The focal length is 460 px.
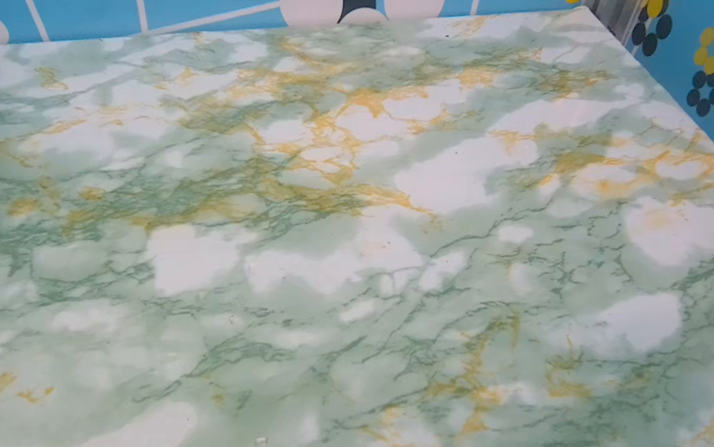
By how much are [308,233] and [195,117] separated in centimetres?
12.5

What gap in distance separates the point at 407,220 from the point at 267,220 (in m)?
0.074

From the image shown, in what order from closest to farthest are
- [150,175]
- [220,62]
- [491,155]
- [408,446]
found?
[408,446]
[150,175]
[491,155]
[220,62]

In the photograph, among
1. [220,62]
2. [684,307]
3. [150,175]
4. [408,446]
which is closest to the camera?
[408,446]

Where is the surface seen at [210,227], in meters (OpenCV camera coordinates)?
(-0.076, 0.002, 0.234)

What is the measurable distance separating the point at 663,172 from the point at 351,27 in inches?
9.71

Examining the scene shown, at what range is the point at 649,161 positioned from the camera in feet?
0.943

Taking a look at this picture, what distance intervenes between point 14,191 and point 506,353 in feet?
0.871

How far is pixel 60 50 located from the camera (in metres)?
0.352

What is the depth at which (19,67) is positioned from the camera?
33.4 centimetres

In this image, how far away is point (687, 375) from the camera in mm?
195

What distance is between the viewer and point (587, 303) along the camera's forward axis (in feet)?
0.703

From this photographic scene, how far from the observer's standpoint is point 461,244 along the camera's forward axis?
0.235 meters

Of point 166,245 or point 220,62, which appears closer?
point 166,245

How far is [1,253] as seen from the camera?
0.216 metres

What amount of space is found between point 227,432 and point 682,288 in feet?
0.703

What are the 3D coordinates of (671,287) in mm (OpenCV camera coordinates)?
(147, 29, 226)

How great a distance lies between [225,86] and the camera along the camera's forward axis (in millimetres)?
324

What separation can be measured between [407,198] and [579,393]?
120 millimetres

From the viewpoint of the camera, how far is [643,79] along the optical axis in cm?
35.1

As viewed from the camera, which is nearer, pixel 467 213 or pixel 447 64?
pixel 467 213

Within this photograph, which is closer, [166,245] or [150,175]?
[166,245]

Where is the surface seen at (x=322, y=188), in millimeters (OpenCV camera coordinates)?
(-20, -18, 258)
